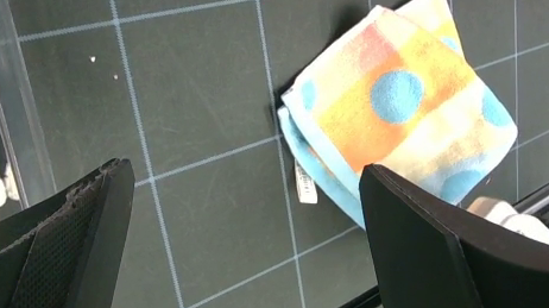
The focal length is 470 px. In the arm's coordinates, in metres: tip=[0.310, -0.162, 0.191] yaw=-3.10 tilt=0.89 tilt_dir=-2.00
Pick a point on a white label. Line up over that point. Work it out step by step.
White label: at (307, 187)
Going straight down, the gripper lands at: (113, 112)
Offset right in the picture ≈ 0.155 m
Offset up in the picture ≈ -0.071 m
Picture right, in the arm's axes = (cos(yaw), sin(yaw)) = (cos(-3.10), sin(-3.10)) = (-0.999, -0.042)
Picture up, in the arm's axes = (-sin(yaw), cos(yaw)) = (0.042, -0.999)
Move = offset right * picture right + offset up * picture up = 0.155 * (-0.999, -0.042) + (-0.071) * (0.042, -0.999) = (-0.158, 0.064) m
New position = tip + move = (0.310, -0.162) + (-0.158, 0.064) = (0.152, -0.098) m
Length of the move = sqrt((-0.158)^2 + 0.064^2) = 0.170 m
Lined up before moving (within 0.02 m)? 0.170 >= 0.02, so no
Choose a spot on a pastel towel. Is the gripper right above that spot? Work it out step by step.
Pastel towel: at (393, 98)
Going straight down, the gripper lands at: (113, 112)
Offset right in the picture ≈ 0.215 m
Offset up in the picture ≈ 0.004 m
Picture right, in the arm's axes = (cos(yaw), sin(yaw)) = (cos(-3.10), sin(-3.10)) = (-0.999, -0.042)
Picture up, in the arm's axes = (-sin(yaw), cos(yaw)) = (0.042, -0.999)
Move = offset right * picture right + offset up * picture up = 0.215 * (-0.999, -0.042) + 0.004 * (0.042, -0.999) = (-0.215, -0.013) m
New position = tip + move = (0.310, -0.162) + (-0.215, -0.013) = (0.095, -0.175) m
Length of the move = sqrt((-0.215)^2 + (-0.013)^2) = 0.215 m
Lined up (within 0.02 m)? 0.215 >= 0.02, so no
